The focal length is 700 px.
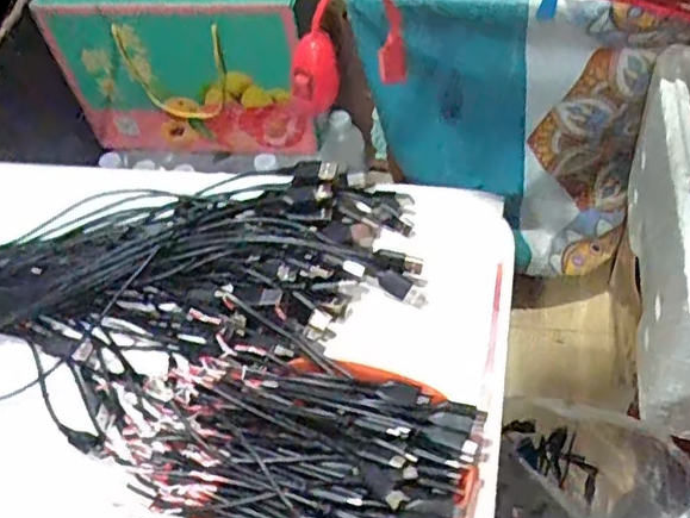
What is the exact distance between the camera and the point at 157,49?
34.05 inches

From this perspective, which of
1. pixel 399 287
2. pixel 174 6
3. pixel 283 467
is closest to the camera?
pixel 283 467

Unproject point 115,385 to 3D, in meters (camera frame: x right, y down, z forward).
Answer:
(-0.144, 0.079, 0.459)

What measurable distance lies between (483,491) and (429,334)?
0.365ft

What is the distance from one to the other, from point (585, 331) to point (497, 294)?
0.601 metres

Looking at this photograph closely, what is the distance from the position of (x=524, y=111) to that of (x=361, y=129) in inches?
12.67

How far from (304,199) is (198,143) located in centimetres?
52.3

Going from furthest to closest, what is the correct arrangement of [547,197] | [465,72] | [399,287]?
[547,197], [465,72], [399,287]

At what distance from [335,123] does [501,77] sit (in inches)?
12.53

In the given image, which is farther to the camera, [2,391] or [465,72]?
[465,72]

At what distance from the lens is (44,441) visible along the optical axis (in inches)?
17.79

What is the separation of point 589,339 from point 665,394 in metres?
0.394

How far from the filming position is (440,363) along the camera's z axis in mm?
459

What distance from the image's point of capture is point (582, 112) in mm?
772

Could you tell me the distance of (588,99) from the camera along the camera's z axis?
0.754 m

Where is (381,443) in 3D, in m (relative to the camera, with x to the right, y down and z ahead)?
(0.020, 0.096, 0.373)

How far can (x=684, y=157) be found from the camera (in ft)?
1.920

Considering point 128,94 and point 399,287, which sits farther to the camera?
point 128,94

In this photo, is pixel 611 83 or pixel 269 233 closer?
pixel 269 233

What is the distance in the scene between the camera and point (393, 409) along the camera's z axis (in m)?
0.389

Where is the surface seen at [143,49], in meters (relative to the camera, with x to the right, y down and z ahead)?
(-0.245, -0.257, 0.868)

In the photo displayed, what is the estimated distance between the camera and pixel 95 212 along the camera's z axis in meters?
0.542

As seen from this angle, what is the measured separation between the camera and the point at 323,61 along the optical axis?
44.5 centimetres
